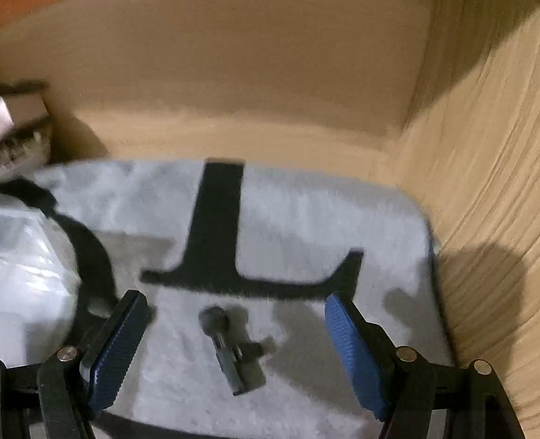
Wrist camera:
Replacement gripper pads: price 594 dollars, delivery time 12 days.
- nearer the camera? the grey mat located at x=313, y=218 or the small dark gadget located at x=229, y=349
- The small dark gadget.
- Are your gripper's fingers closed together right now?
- No, they are apart.
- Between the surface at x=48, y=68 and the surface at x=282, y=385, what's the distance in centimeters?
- Approximately 39cm.
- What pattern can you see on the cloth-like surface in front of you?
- It has thick black lines that branch across a light grey background.
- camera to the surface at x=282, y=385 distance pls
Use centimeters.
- Approximately 17cm.
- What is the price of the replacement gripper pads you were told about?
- 594 dollars
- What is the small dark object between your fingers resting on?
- The grey patterned fabric
